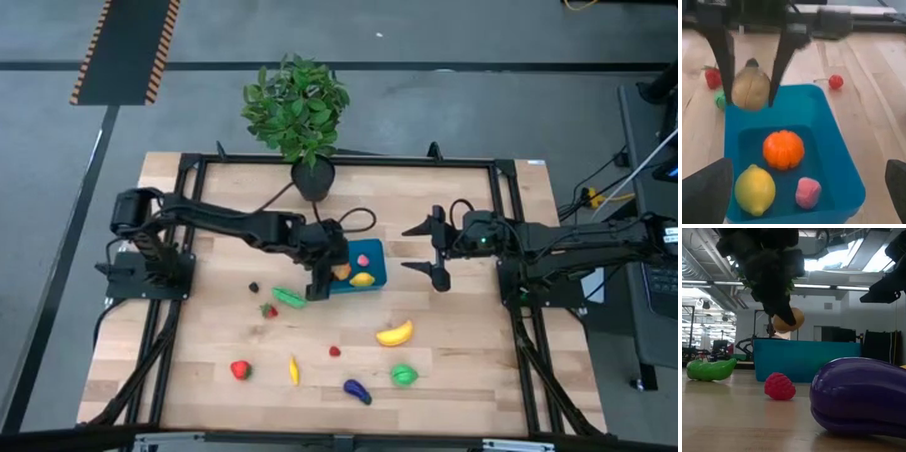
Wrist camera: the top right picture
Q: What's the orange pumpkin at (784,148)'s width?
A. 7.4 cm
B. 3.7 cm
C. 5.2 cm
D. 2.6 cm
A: C
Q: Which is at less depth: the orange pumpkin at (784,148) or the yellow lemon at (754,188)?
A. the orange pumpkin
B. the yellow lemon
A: B
